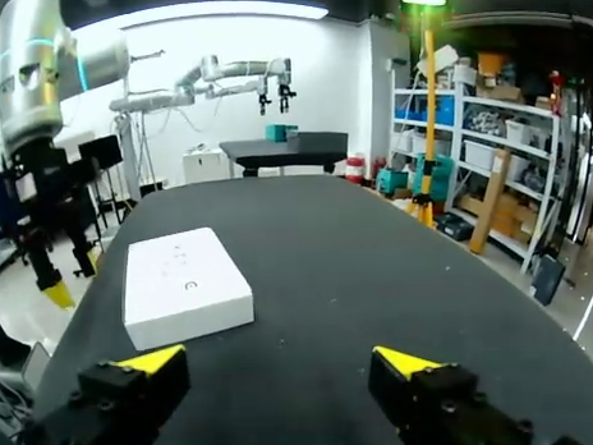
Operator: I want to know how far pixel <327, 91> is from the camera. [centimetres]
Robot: Roughly 339.5 centimetres.
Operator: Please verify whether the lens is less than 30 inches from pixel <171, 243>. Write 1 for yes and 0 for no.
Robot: 1
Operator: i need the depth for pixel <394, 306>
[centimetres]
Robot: Roughly 32.5 centimetres.
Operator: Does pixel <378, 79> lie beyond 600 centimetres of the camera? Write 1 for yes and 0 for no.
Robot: 0
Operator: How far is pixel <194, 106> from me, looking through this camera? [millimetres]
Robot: Roughly 2924 millimetres.
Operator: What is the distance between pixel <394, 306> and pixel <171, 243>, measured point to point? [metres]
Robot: Roughly 0.339 metres.
